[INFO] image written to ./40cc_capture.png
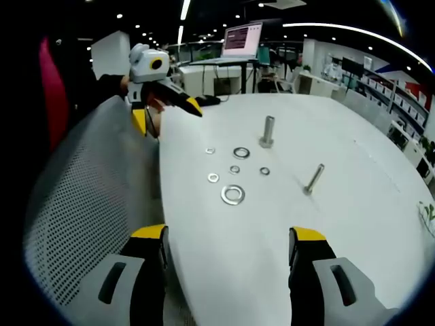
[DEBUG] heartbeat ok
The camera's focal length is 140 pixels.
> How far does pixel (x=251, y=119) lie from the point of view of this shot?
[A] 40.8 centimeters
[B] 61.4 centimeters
A
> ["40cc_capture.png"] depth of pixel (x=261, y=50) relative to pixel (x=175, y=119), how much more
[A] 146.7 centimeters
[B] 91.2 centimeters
B
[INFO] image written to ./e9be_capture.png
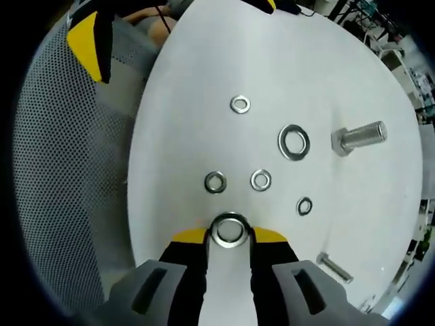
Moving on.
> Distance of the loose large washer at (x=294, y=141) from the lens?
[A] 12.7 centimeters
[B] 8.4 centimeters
A
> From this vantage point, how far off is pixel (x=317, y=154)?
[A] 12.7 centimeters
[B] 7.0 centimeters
A
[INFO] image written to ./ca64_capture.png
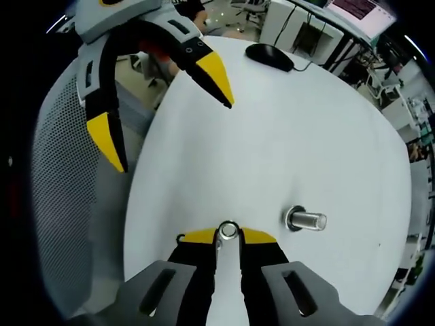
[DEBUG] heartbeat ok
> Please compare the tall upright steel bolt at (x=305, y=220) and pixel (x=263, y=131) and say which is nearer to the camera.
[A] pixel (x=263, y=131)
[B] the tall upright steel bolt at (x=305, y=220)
B
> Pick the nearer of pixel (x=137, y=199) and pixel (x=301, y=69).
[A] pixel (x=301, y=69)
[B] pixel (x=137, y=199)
B
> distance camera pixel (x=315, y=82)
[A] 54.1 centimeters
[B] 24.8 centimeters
B
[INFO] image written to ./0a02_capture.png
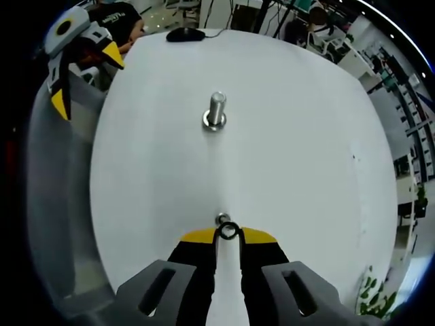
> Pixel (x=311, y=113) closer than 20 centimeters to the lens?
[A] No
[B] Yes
A
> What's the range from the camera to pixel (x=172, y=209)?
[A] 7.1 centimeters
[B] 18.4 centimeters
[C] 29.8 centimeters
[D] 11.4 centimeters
B
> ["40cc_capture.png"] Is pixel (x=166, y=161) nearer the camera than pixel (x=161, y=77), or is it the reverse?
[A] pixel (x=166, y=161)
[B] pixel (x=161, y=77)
B
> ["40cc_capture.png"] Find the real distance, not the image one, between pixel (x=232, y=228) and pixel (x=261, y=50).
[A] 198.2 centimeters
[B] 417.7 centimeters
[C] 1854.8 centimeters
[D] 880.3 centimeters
A
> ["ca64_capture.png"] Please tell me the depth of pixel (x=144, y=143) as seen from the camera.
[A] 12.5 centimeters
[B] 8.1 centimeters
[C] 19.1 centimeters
C
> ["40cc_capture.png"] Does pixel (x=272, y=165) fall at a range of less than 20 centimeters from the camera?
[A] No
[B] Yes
A
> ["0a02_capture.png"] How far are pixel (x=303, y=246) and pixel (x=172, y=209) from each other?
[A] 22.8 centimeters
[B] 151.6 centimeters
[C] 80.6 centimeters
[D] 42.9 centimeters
A
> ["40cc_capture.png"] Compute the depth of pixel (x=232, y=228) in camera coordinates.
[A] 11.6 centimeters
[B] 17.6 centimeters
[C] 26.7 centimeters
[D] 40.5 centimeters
B
